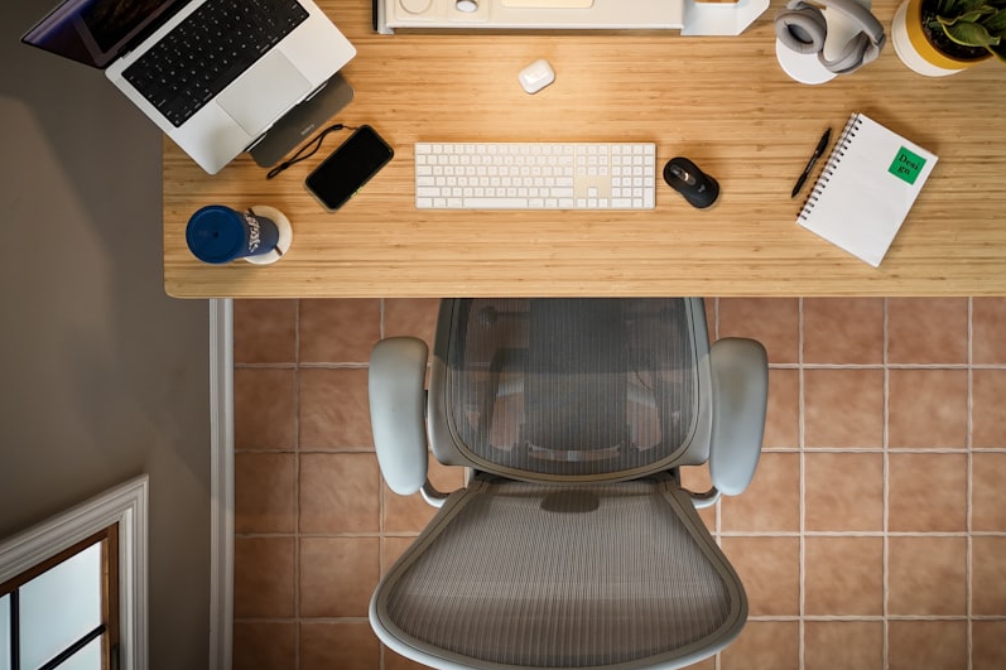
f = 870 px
Set the gripper width for the spiral notebook at pixel (866, 188): how wide is it in feet?

about 0.5ft

What's the overall length of the white keyboard at pixel (537, 174) in feet?

about 1.3ft

